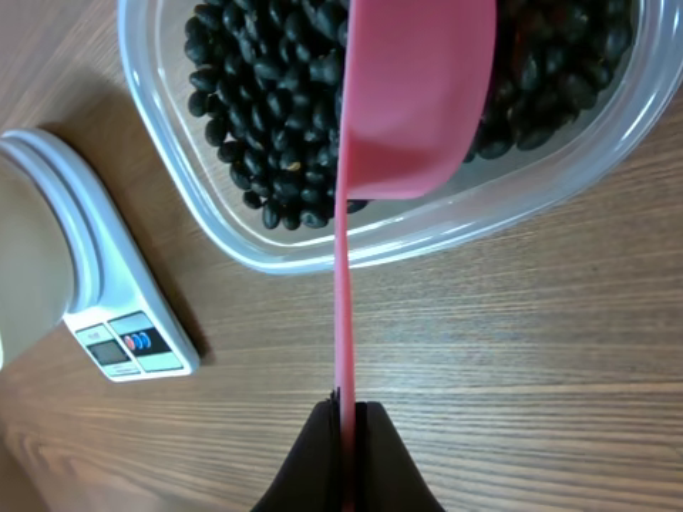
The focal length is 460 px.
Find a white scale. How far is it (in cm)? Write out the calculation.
Pixel: (120, 319)
Edges: (15, 131), (154, 377)
Apparent size = √((154 − 15)² + (377 − 131)²) = 283 px
Physical size ≈ 21.3 cm
Depth = focal length × physical size ÷ apparent size = 460 × 21.3 ÷ 283 = 34.6 cm
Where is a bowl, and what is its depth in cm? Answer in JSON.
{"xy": [503, 189], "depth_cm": 11.5}
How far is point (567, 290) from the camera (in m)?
0.19
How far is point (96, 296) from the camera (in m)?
0.35
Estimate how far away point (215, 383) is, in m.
0.37
